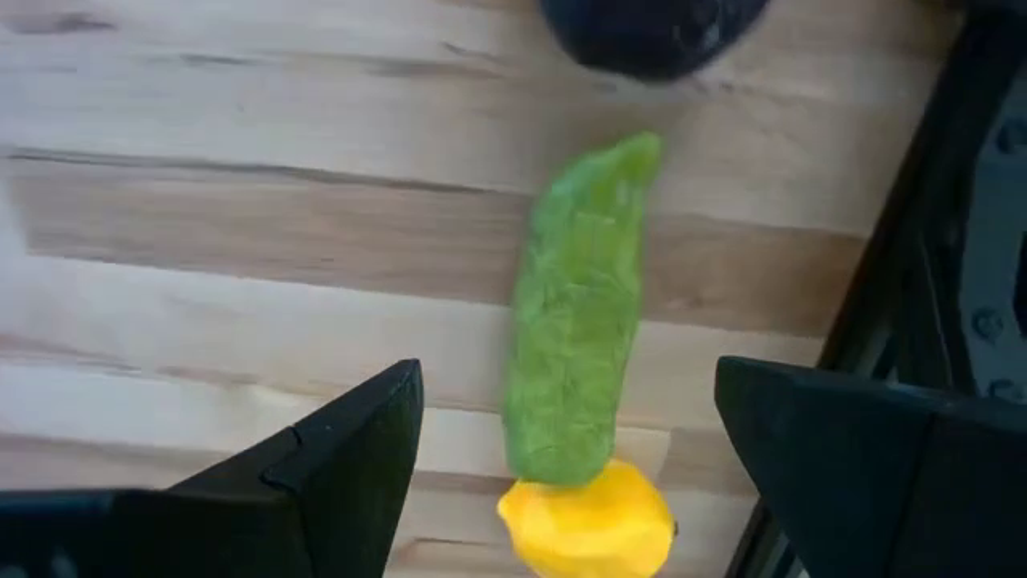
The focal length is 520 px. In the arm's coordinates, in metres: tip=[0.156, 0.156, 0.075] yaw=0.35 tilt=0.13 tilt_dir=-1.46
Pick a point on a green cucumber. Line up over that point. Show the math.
Green cucumber: at (576, 315)
Where the gripper would land: (562, 275)
Offset right in the image ≈ 0.005 m
Offset up in the image ≈ -0.012 m
Image right, in the arm's axes = (cos(yaw), sin(yaw)) = (cos(0.35), sin(0.35)) = (0.939, 0.343)
Image up, in the arm's axes = (-sin(yaw), cos(yaw)) = (-0.343, 0.939)
Move = offset right · image right + offset up · image up = 0.005 · (0.939, 0.343) + (-0.012) · (-0.343, 0.939) = (0.009, -0.010) m
Target = tip + move = (0.156, 0.156) + (0.009, -0.010) = (0.165, 0.146) m
Distance to move = √(0.009² + (-0.010)²) = 0.013 m
Lined up before the move (within 0.02 m)? 0.013 < 0.02, so yes
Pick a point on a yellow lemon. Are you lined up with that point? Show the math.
Yellow lemon: at (586, 517)
Where the gripper would land: (562, 275)
Offset right in the image ≈ 0.014 m
Offset up in the image ≈ -0.102 m
Image right, in the arm's axes = (cos(yaw), sin(yaw)) = (cos(0.35), sin(0.35)) = (0.939, 0.343)
Image up, in the arm's axes = (-sin(yaw), cos(yaw)) = (-0.343, 0.939)
Move = offset right · image right + offset up · image up = 0.014 · (0.939, 0.343) + (-0.102) · (-0.343, 0.939) = (0.048, -0.091) m
Target = tip + move = (0.156, 0.156) + (0.048, -0.091) = (0.204, 0.065) m
Distance to move = √(0.048² + (-0.091)²) = 0.103 m
Lined up (within 0.02 m)? 0.103 ≥ 0.02, so no
